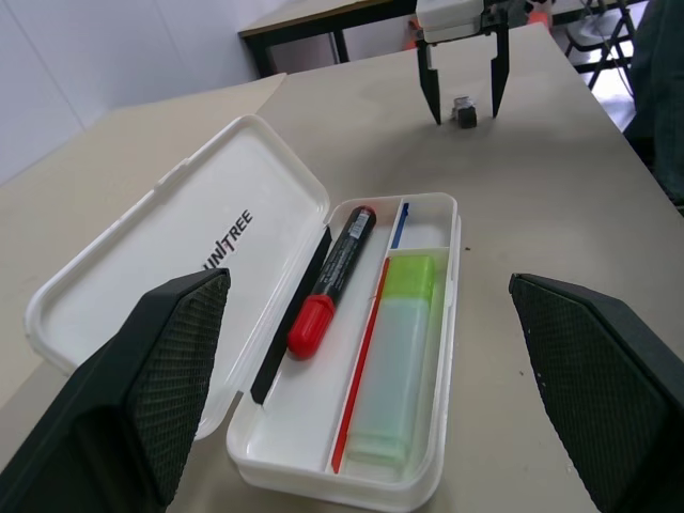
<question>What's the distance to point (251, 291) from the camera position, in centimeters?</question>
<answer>Estimated at 22.9 cm.</answer>
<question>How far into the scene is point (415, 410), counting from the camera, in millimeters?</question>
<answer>Approximately 180 mm.</answer>
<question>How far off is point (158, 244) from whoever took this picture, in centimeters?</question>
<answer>The camera is 19.7 cm from point (158, 244).</answer>
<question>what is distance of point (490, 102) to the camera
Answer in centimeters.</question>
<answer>44.6 cm.</answer>
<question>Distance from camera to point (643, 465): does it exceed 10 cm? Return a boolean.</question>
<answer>false</answer>
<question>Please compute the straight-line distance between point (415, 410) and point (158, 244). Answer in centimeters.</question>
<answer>roughly 13.9 cm</answer>
